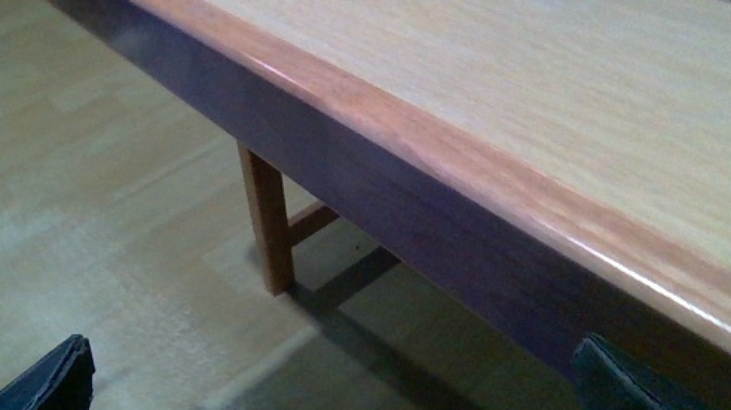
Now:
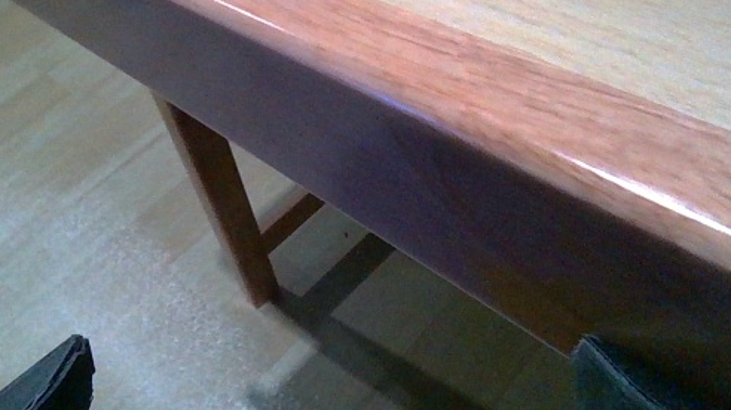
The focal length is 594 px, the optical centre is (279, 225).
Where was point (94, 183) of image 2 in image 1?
[143, 183]
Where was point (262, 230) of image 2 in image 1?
[289, 230]
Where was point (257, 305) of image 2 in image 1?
[275, 294]
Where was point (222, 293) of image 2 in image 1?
[244, 281]
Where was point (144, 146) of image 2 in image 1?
[193, 159]
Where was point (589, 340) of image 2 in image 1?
on the gripper
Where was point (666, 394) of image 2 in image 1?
on the gripper
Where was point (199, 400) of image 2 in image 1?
[215, 363]
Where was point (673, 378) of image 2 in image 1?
on the gripper
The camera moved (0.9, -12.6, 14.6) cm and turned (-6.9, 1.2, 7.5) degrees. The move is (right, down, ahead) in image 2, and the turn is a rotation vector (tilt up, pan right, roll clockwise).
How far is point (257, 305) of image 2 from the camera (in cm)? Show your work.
Same point in image 1: (275, 294)
Lens distortion: small
Corrected for the turn = (275, 294) rotated by (6.9, -1.2, -7.5) degrees = (267, 223)
Disparity in y = 223 - 305 = -82 px
Pixels from centre = 223 - 225 = -2 px
Depth = (focal length * move down - pixels from centre * move ahead) / disparity = (594 * (-12.6) - (-2) * 14.6) / (-82) = (-7484.4 - (-29.2)) / (-82) = -7455.2 / (-82) = 90.9 cm
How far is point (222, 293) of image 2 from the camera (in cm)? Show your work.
Same point in image 1: (244, 281)
Lens distortion: small
Corrected for the turn = (244, 281) rotated by (6.9, -1.2, -7.5) degrees = (235, 214)
Disparity in y = 214 - 293 = -79 px
Pixels from centre = 214 - 225 = -11 px
Depth = (focal length * move down - pixels from centre * move ahead) / disparity = (594 * (-12.6) - (-11) * 14.6) / (-79) = (-7484.4 - (-160.6)) / (-79) = -7323.8 / (-79) = 92.7 cm
